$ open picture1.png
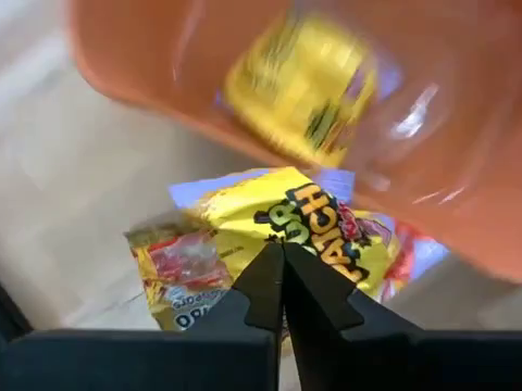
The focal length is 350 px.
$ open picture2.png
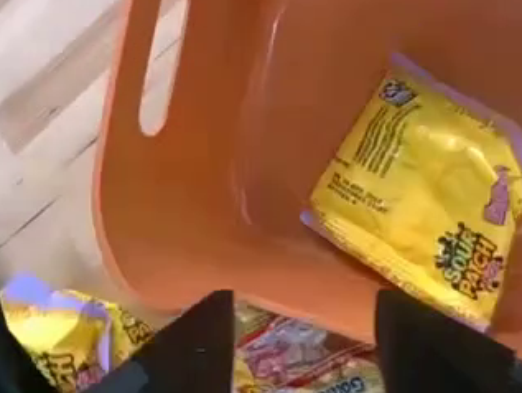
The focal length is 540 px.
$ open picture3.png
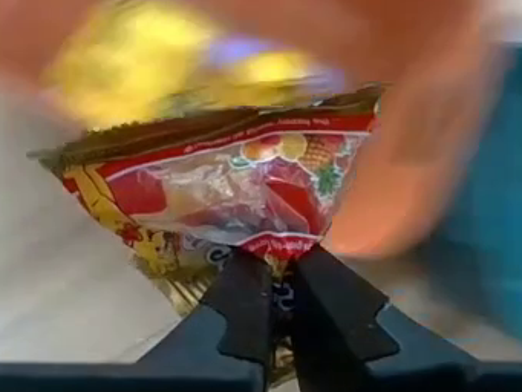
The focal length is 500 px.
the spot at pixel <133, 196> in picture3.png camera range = 9.8 centimeters.
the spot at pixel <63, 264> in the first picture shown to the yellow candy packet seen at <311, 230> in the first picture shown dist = 15.6 centimeters.
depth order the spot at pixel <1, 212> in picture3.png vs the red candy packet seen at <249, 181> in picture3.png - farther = The spot at pixel <1, 212> in picture3.png.
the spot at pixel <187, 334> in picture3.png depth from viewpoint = 6.5 centimeters.
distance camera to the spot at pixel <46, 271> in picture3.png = 21.9 centimeters.
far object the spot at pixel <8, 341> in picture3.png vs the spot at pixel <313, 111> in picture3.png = The spot at pixel <8, 341> in picture3.png.
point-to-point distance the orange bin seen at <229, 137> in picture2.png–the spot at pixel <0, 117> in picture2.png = 11.7 centimeters.
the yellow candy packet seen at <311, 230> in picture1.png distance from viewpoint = 12.3 centimeters.
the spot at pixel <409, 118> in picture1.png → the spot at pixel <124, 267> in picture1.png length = 18.3 centimeters.
